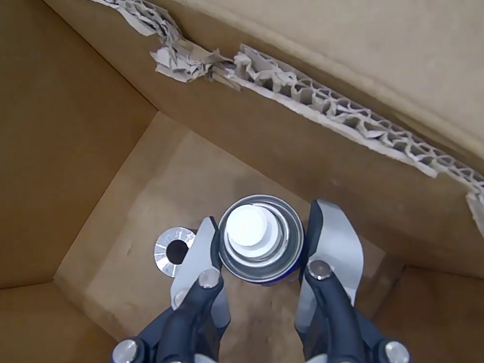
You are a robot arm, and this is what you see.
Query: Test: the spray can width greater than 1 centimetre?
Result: Yes.
